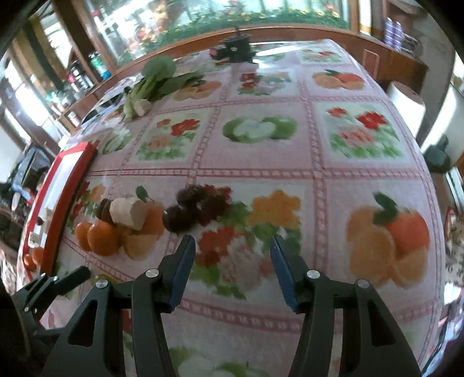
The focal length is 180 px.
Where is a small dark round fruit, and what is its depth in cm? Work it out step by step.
Position in the image: (177, 219)
Edges: (175, 205), (181, 232)
Size in pixels = sqrt((181 - 175)**2 + (232 - 205)**2) = 28 px
Actual size ~ 2.3 cm
Distance from the camera = focal length * actual size / size in pixels = 180 * 2.3 / 28 = 14.8 cm
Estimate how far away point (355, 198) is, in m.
0.12
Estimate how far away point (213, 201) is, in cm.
14.2
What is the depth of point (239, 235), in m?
0.14
